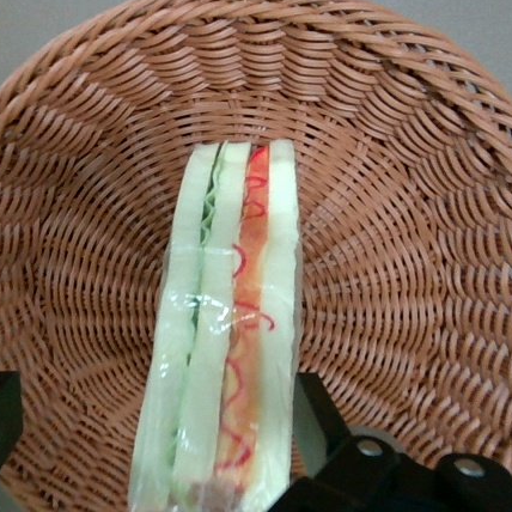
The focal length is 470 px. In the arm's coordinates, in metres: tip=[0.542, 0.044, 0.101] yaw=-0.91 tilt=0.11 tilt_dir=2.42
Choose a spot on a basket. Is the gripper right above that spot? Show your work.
Basket: pixel (49, 237)
Where the gripper would land: (161, 379)
Gap right in the picture ≈ -0.078 m
Gap up in the picture ≈ 0.032 m
Picture right, in the arm's axes = (cos(yaw), sin(yaw)) = (cos(-0.91), sin(-0.91)) = (0.614, -0.790)
Picture up, in the arm's axes = (-sin(yaw), cos(yaw)) = (0.790, 0.614)
Move = gap right × picture right + gap up × picture up = -0.078 × (0.614, -0.790) + 0.032 × (0.790, 0.614) = (-0.023, 0.081) m
Target = tip + move = (0.542, 0.044) + (-0.023, 0.081) = (0.519, 0.125) m
Distance to move = √((-0.023)² + 0.081²) = 0.084 m
Lined up (within 0.02 m)? 0.084 ≥ 0.02, so no
